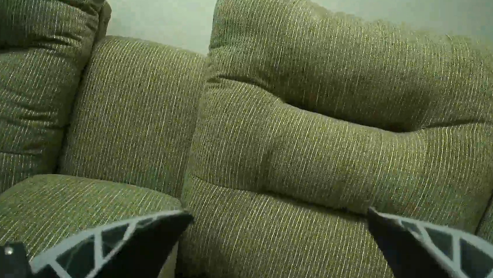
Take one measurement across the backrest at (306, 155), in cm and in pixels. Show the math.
Actual size ~ 62.6 cm
Edge pixels: (196, 127), (487, 203)
Size in pixels = sqrt((487 - 196)**2 + (203 - 127)**2) = 301 px
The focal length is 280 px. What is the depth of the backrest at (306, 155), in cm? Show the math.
Depth = focal length * actual size / size in pixels = 280 * 62.6 / 301 = 58.2 cm
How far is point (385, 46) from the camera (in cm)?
57.8
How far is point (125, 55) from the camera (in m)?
0.676
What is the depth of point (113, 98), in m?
0.645
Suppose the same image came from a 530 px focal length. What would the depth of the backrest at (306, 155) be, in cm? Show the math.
Depth = focal length * actual size / size in pixels = 530 * 62.6 / 301 = 110.2 cm
